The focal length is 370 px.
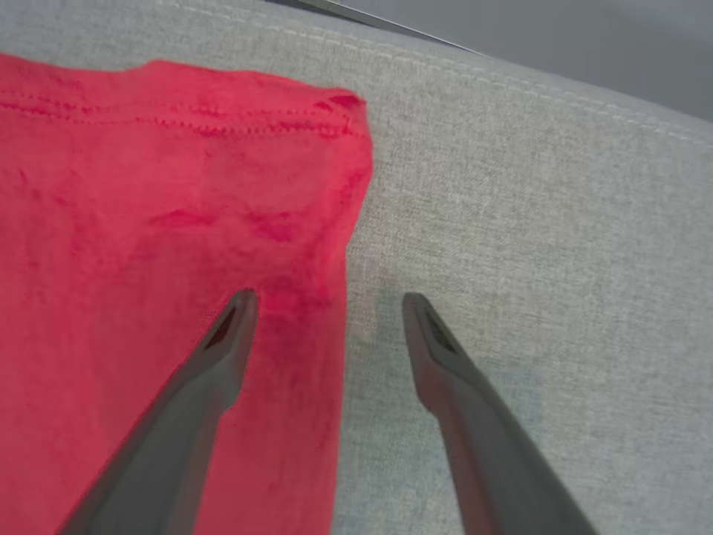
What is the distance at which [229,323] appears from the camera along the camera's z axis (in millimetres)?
90

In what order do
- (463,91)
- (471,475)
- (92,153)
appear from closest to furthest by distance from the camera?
(471,475) → (92,153) → (463,91)

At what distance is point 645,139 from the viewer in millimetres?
142

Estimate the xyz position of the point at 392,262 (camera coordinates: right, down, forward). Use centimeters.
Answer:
(1.2, -0.2, 12.3)

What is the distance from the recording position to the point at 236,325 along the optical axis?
0.290 feet

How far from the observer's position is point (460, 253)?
12.6 centimetres

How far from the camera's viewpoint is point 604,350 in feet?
0.440

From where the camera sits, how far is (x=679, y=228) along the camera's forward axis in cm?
14.2

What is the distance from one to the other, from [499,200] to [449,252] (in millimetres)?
25

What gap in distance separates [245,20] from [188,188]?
6.3 centimetres

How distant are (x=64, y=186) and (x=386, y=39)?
11.7 centimetres

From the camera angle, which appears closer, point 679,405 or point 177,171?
point 177,171

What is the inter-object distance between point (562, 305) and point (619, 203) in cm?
4.3

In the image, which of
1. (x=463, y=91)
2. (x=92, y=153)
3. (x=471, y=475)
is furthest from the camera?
(x=463, y=91)

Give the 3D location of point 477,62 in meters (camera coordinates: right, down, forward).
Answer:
(0.042, -0.072, 0.132)

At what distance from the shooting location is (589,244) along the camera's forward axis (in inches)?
5.31

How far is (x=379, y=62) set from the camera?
4.95 inches

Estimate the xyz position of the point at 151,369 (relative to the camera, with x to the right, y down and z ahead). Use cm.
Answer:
(-6.2, 3.1, 10.4)

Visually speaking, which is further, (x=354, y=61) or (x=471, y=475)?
(x=354, y=61)

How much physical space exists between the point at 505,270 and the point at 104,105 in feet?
0.465

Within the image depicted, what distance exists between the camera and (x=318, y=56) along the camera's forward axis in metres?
0.123

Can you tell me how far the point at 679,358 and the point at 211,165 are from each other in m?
0.176
